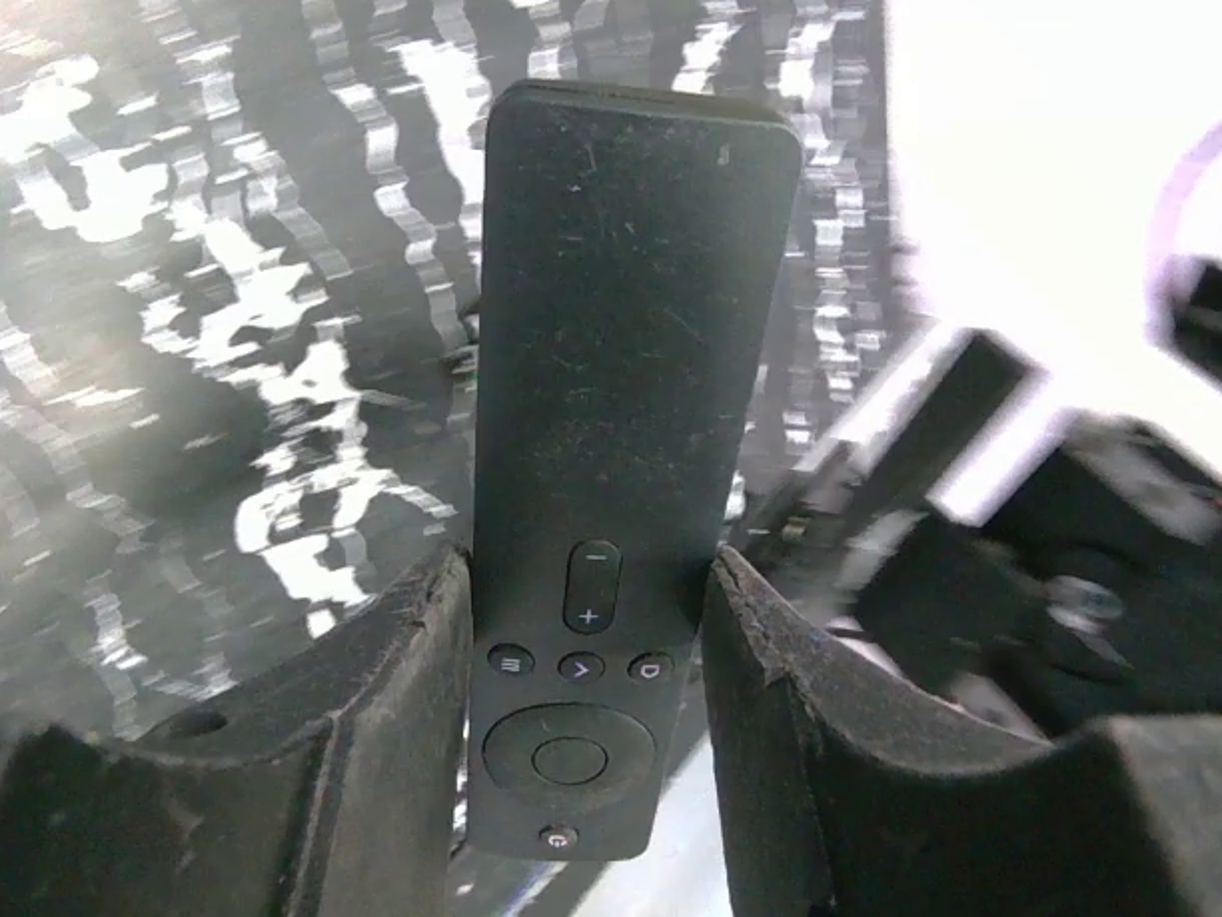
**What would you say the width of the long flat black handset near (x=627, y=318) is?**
~36 mm

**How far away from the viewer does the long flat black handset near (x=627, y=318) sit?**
~110 mm

